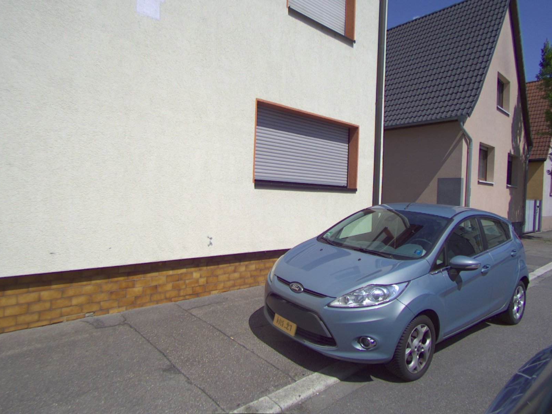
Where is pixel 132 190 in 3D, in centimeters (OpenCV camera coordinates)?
(-170, -18, 394)

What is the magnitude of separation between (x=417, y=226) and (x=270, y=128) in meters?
2.65

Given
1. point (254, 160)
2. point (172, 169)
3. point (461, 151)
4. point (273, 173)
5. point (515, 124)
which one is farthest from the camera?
point (515, 124)

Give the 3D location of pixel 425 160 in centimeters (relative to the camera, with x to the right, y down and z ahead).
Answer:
(504, -152, 1204)

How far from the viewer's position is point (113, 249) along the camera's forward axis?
3842mm

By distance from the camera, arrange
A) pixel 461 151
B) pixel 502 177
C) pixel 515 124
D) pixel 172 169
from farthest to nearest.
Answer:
pixel 515 124, pixel 502 177, pixel 461 151, pixel 172 169

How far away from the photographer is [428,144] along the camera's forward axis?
11945 millimetres

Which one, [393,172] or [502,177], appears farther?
[502,177]

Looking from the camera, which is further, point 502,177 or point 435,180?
point 502,177

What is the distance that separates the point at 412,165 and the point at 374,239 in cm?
833

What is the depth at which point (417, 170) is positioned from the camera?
13.0 metres

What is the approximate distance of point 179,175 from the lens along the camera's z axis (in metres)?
4.37

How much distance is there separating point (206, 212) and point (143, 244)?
3.14 feet

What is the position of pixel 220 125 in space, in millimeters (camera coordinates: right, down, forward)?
(-790, -1100, 4761)

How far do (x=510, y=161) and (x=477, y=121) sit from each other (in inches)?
159

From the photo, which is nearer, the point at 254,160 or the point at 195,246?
the point at 195,246

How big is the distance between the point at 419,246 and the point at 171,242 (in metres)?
3.27

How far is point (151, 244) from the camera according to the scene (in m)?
4.15

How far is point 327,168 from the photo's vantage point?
665 centimetres

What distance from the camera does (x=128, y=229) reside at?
13.0ft

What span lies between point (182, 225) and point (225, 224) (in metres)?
0.68

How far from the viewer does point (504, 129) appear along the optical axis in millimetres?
13978

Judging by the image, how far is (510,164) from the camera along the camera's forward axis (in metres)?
14.7
